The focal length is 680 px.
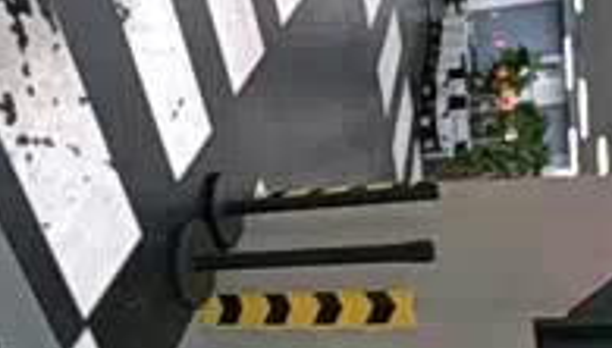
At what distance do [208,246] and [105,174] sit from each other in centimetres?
67.7

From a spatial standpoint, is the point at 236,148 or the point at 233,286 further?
the point at 236,148

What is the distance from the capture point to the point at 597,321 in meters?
1.502

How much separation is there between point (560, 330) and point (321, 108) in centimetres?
317.7

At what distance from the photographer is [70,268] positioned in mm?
1828

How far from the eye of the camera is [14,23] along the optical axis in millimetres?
1670

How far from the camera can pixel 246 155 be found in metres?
3.188

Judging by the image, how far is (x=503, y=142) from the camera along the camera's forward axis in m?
9.892

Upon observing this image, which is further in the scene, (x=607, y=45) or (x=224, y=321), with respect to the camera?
(x=607, y=45)

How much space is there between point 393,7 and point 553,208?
6.031 m

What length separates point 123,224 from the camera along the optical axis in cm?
211.3

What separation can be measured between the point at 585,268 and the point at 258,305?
1138 millimetres

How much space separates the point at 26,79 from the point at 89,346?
76.3 centimetres

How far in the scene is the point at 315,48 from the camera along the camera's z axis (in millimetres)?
4573

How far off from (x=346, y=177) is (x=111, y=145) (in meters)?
3.194

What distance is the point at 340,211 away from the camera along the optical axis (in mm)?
3009

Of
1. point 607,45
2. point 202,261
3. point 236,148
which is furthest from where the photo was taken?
point 607,45

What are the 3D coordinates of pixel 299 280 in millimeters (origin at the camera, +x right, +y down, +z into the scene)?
(-30, 401, 2598)

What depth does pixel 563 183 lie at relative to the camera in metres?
2.842

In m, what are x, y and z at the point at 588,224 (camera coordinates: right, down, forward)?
(1.029, 0.181, 2.588)

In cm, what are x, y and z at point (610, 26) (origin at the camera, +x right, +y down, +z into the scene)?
(395.7, -194.2, 911.2)

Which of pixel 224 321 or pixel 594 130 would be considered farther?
pixel 594 130

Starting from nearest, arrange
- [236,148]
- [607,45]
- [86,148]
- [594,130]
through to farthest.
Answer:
[86,148], [236,148], [607,45], [594,130]
